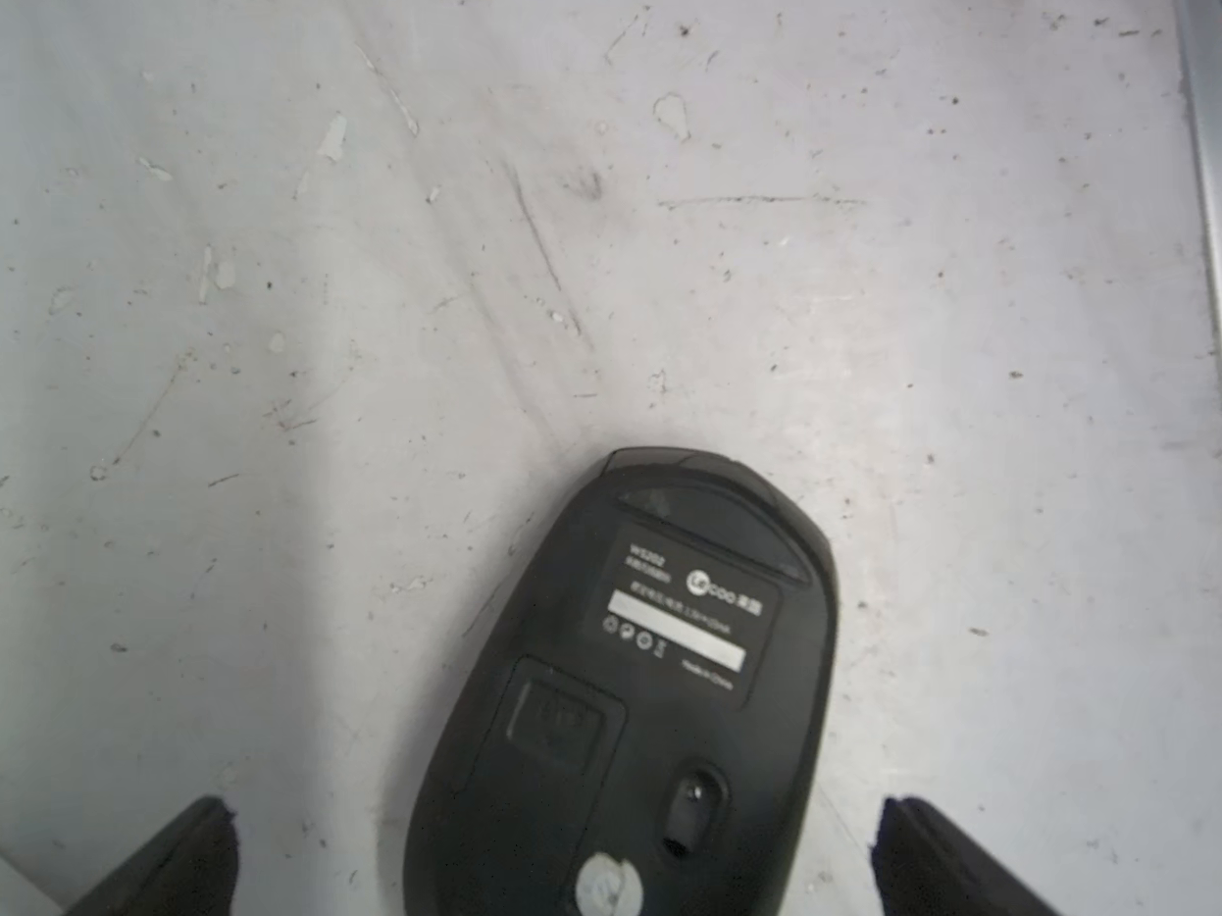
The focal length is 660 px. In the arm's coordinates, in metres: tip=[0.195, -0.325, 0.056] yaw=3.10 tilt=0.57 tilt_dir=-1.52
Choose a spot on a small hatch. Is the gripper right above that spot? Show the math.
Small hatch: at (556, 723)
Spot straight below the gripper: (574, 802)
Gap right in the picture: about -0.003 m
Gap up in the picture: about 0.012 m
Picture right, in the arm's axes = (cos(yaw), sin(yaw)) = (cos(3.10), sin(3.10)) = (-0.999, 0.042)
Picture up, in the arm's axes = (-sin(yaw), cos(yaw)) = (-0.042, -0.999)
Move = gap right * picture right + gap up * picture up = -0.003 * (-0.999, 0.042) + 0.012 * (-0.042, -0.999) = (0.002, -0.012) m
New position = tip + move = (0.195, -0.325) + (0.002, -0.012) = (0.197, -0.337) m
Length of the move = sqrt(0.002^2 + (-0.012)^2) = 0.012 m
Lined up (within 0.02 m)? 0.012 < 0.02, so yes
